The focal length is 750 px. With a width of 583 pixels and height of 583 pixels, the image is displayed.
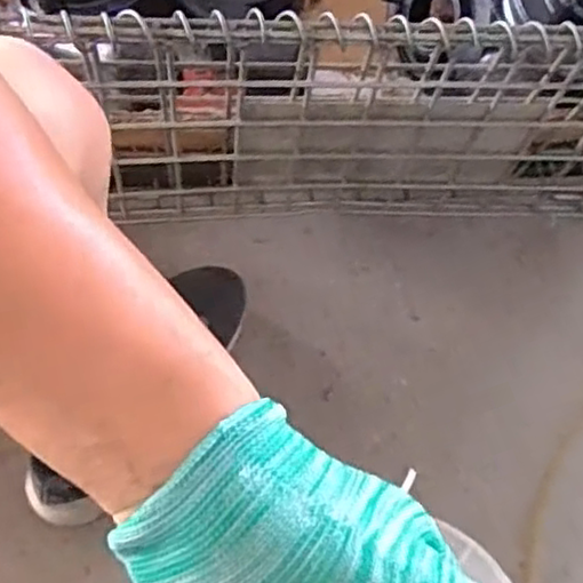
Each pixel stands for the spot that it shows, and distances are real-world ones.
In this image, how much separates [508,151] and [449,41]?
0.156 metres

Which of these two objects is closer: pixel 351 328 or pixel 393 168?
pixel 393 168

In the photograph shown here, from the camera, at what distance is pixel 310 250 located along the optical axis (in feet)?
2.822

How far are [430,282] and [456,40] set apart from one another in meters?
0.395

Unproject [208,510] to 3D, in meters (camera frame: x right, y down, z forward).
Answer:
(-0.024, 0.064, 0.233)

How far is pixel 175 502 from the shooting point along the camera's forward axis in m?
0.236

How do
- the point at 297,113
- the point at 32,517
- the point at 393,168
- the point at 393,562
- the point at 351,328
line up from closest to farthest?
the point at 393,562 → the point at 297,113 → the point at 393,168 → the point at 32,517 → the point at 351,328

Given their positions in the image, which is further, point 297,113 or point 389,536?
point 297,113

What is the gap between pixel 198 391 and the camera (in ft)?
0.785

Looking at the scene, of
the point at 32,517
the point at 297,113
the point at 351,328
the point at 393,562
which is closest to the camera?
the point at 393,562

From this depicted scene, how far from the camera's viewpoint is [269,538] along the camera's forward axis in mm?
223

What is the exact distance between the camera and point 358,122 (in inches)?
22.58

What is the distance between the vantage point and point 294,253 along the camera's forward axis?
85.9cm

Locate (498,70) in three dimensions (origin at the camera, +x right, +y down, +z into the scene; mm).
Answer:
(155, -165, 538)

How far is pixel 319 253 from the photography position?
85.8cm

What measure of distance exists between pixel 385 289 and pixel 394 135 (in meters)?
0.284

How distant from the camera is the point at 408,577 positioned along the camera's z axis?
0.740 feet

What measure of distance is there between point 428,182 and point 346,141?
0.111 m

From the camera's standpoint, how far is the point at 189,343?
244 millimetres

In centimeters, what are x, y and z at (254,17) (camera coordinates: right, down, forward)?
(-2.4, -18.0, 47.7)

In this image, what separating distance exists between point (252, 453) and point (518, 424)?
0.655 meters

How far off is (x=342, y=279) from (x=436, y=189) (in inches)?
7.68

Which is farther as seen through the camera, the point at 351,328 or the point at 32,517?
the point at 351,328
